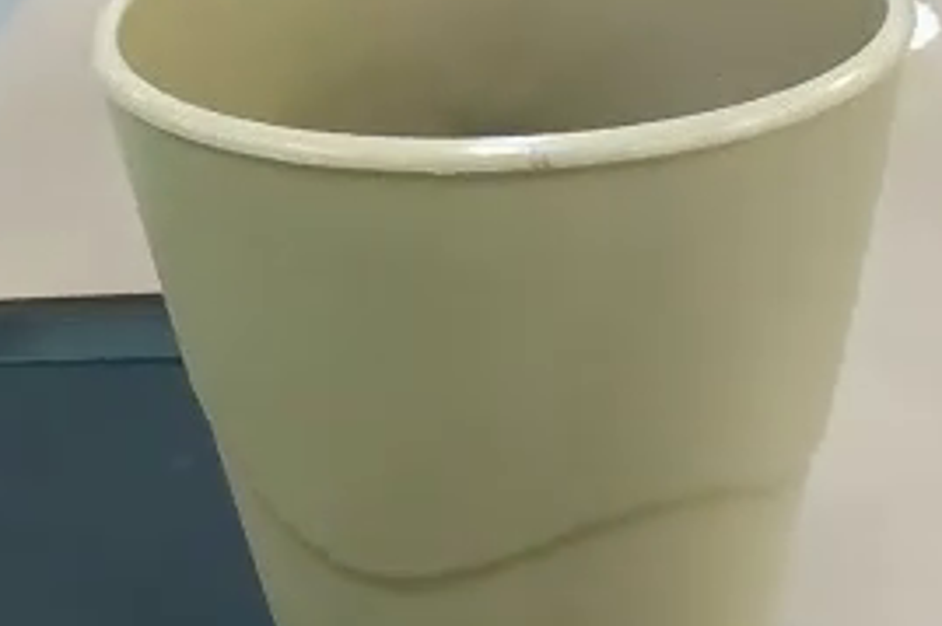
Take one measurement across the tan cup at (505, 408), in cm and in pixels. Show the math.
Real size ≈ 6.9 cm
Edge pixels: (180, 341), (807, 472)
Apparent size = √((807 - 180)² + (472 - 341)²) = 641 px
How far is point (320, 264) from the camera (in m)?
0.104
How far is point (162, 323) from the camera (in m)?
0.353
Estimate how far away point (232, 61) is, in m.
0.150
